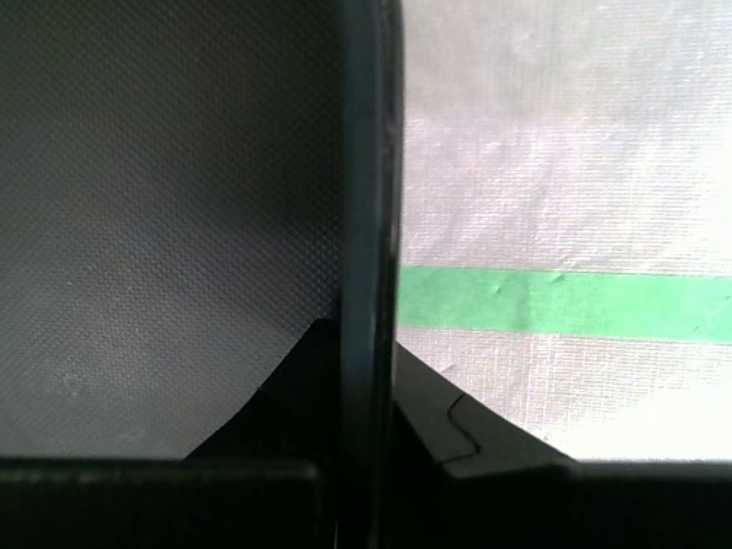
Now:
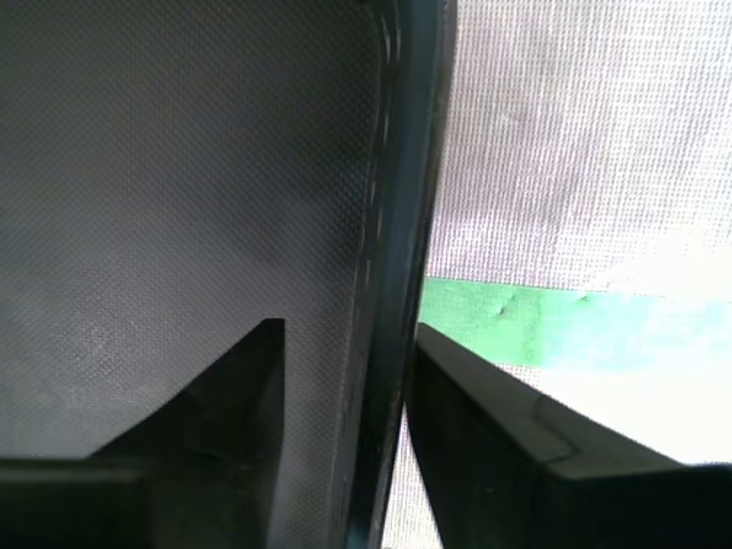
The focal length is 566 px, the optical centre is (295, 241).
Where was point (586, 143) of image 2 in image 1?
[550, 162]
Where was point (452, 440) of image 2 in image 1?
on the gripper
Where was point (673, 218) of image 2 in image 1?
[620, 214]
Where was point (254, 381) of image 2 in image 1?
on the gripper
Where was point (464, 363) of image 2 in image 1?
on the gripper
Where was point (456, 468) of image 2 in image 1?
on the gripper
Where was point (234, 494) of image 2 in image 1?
on the gripper
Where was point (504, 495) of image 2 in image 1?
on the gripper
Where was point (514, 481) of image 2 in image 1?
on the gripper
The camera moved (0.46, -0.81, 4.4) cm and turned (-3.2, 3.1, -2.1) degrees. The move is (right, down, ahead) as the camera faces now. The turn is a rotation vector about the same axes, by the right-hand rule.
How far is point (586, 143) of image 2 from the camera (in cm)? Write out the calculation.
Same point in image 1: (550, 162)
Lens distortion: small
Without the rotation = (550, 162) rotated by (3.2, -3.1, 2.1) degrees = (519, 140)
Parallax in x = 519 − 586 = -67 px
Pixels from centre = 519 − 295 = 224 px
Depth = (focal length × move right − pixels from centre × move ahead) / parallax = (566 × 0.46 − 224 × 4.4) / (-67) = (260.36 − 985.6) / (-67) = -725.24 / (-67) = 10.8 cm
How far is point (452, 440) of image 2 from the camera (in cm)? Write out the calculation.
Same point in image 1: it moves with the camera, so can't triangulate
Depth by eye ≈ 7.8 cm
